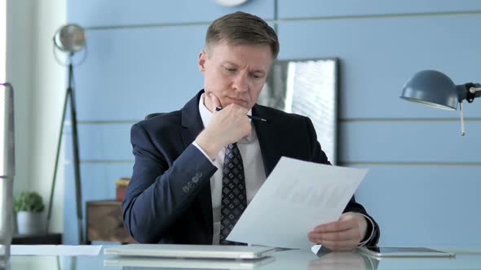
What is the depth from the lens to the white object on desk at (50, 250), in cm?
289.1
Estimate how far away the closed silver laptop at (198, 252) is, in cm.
268.1
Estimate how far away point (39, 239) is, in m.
5.749
